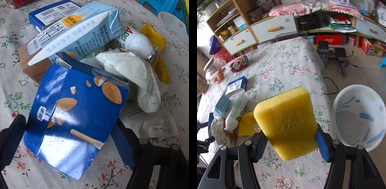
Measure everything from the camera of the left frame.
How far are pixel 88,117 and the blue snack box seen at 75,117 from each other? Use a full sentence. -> In the real scene, pixel 88,117 and the blue snack box seen at 75,117 are separated by 0.4 in, point to point.
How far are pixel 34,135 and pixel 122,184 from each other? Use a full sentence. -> In the real scene, pixel 34,135 and pixel 122,184 are separated by 4.7 in, point to point.
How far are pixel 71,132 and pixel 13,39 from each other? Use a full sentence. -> In the real scene, pixel 71,132 and pixel 13,39 are separated by 6.9 in, point to point.
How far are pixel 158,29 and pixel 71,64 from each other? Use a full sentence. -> In the real scene, pixel 158,29 and pixel 71,64 are separated by 10.9 in, point to point.
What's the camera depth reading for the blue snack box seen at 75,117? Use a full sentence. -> Judging by eye, the blue snack box seen at 75,117 is 3.6 in from the camera.
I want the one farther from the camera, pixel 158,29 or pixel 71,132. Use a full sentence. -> Given pixel 158,29 and pixel 71,132, the farther one from the lens is pixel 158,29.
